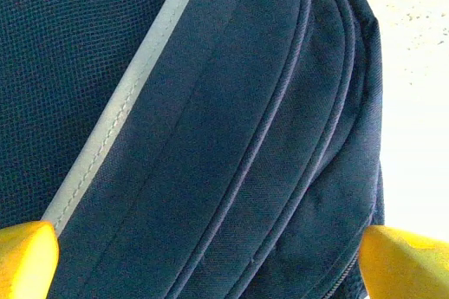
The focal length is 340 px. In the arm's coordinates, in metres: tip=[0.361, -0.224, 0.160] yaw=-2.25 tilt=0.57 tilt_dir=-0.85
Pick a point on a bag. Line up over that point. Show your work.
Bag: pixel (186, 120)
Spot straight below the gripper: (195, 213)
Gap right in the image ~ -0.004 m
Gap up in the image ~ 0.038 m
Image right, in the arm's axes = (cos(yaw), sin(yaw)) = (cos(-2.25), sin(-2.25)) = (-0.628, -0.778)
Image up, in the arm's axes = (-sin(yaw), cos(yaw)) = (0.778, -0.628)
Move = gap right * image right + gap up * image up = -0.004 * (-0.628, -0.778) + 0.038 * (0.778, -0.628) = (0.032, -0.021) m
Target = tip + move = (0.361, -0.224) + (0.032, -0.021) = (0.393, -0.245) m
Length of the move = sqrt(0.032**2 + (-0.021)**2) = 0.038 m
Lined up before the move (within 0.02 m)? 0.038 >= 0.02, so no
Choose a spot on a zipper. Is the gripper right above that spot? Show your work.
Zipper: pixel (328, 295)
Spot straight below the gripper: (195, 213)
Gap right in the image ~ 0.068 m
Gap up in the image ~ -0.045 m
Image right, in the arm's axes = (cos(yaw), sin(yaw)) = (cos(-2.25), sin(-2.25)) = (-0.628, -0.778)
Image up, in the arm's axes = (-sin(yaw), cos(yaw)) = (0.778, -0.628)
Move = gap right * image right + gap up * image up = 0.068 * (-0.628, -0.778) + (-0.045) * (0.778, -0.628) = (-0.078, -0.025) m
Target = tip + move = (0.361, -0.224) + (-0.078, -0.025) = (0.283, -0.249) m
Length of the move = sqrt((-0.078)**2 + (-0.025)**2) = 0.082 m
Lined up (within 0.02 m)? 0.082 >= 0.02, so no
